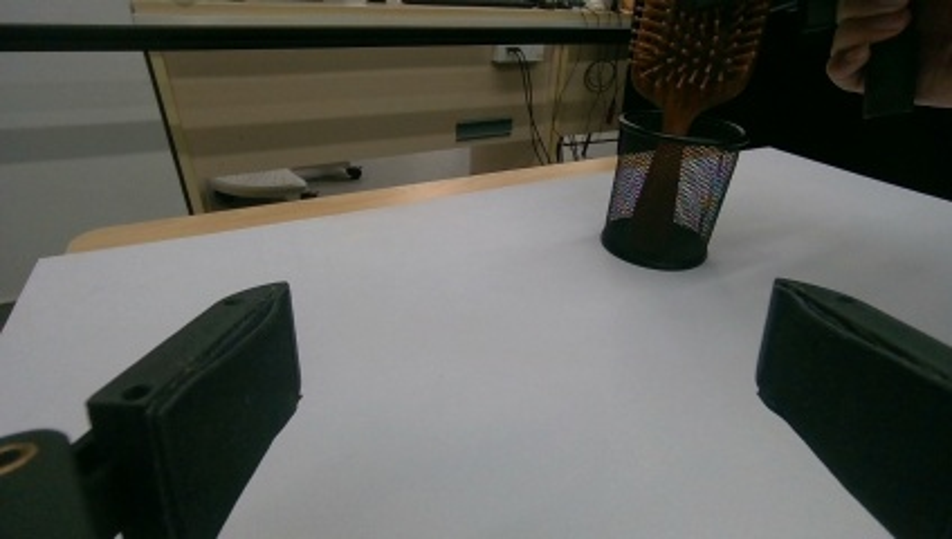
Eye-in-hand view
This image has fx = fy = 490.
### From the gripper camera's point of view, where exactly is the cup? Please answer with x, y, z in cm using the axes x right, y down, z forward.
(13.6, -6.8, 33.0)

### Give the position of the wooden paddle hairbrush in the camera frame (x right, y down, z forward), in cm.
(14.7, -15.4, 32.7)

